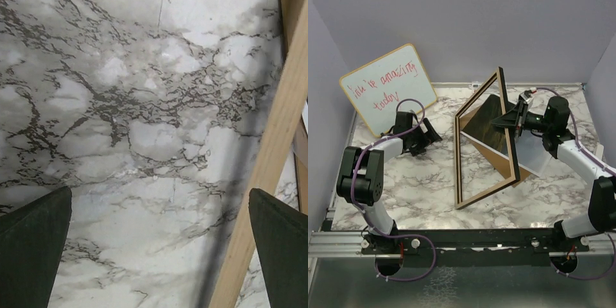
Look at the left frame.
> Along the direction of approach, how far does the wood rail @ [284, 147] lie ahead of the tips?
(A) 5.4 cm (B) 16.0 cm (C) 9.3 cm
(A)
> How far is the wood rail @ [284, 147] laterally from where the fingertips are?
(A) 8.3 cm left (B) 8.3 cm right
(B)
